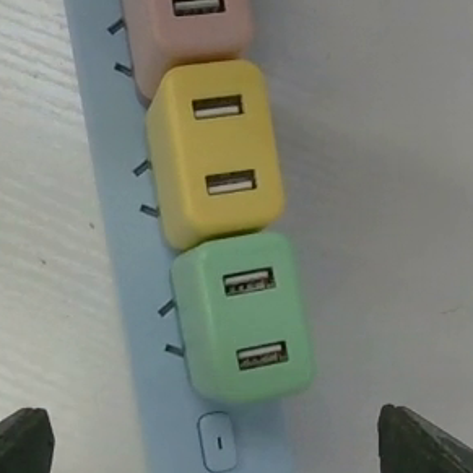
Query: Is the green plug seen at (234, 280) more than 10 mm in width?
Result: yes
Query: Estimate, in the real 3D scene, the distance from the light blue power strip seen at (220, 460) to the yellow plug seen at (210, 134).
Result: 98 mm or so.
Query: Which is closer to where the photo was taken from, the yellow plug seen at (210, 134) or the light blue power strip seen at (220, 460)?
Result: I'd say the yellow plug.
